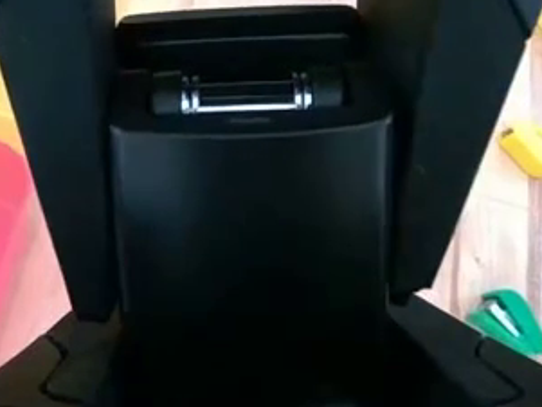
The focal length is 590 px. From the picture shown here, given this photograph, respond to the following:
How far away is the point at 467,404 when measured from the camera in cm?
6.6

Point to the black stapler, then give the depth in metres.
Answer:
(247, 211), 0.066 metres

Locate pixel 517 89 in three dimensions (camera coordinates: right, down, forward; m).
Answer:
(0.162, -0.077, 0.413)

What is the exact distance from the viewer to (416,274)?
0.245 ft

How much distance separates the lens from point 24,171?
0.836 feet

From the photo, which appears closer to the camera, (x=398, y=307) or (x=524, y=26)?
(x=524, y=26)

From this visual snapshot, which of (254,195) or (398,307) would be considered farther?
(398,307)

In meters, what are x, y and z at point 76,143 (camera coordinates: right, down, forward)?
(-0.022, -0.007, 0.064)

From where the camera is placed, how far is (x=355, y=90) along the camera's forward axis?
0.071m

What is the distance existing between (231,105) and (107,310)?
3.0cm

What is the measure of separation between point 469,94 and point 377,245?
2.0 cm

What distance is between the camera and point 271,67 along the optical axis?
76 mm

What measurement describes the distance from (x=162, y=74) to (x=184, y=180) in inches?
0.61

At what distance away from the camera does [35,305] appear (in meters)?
0.283

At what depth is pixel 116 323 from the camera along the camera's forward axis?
78mm

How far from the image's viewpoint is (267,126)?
0.064 m

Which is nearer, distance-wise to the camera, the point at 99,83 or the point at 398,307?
the point at 99,83
